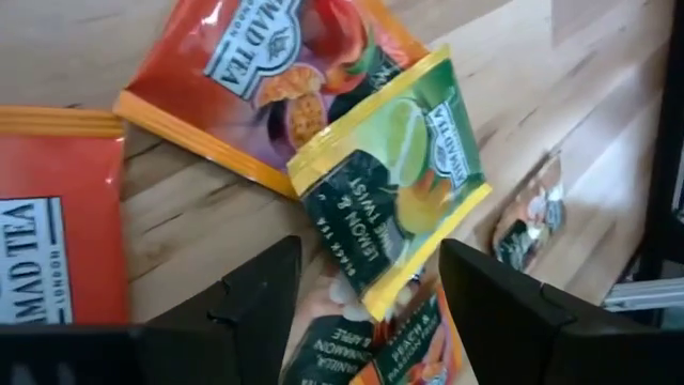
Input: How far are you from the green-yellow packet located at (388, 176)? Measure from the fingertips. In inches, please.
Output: 1.0 in
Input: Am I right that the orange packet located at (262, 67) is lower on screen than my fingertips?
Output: no
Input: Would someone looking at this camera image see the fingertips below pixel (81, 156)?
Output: yes
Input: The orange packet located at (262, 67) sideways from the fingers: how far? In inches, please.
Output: left by 1.2 in
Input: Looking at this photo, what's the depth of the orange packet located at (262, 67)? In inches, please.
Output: 3.3 in
